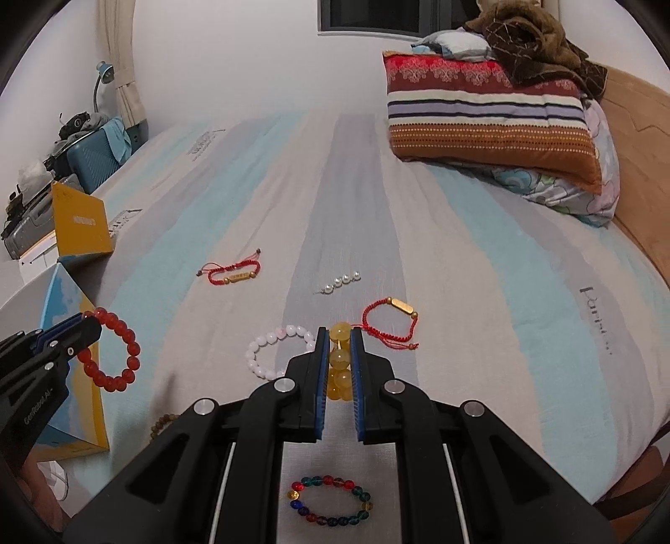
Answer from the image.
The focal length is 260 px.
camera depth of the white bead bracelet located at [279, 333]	272 mm
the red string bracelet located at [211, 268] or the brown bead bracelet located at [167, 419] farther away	The red string bracelet
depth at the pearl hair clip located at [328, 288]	319 mm
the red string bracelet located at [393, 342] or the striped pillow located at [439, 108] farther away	The striped pillow
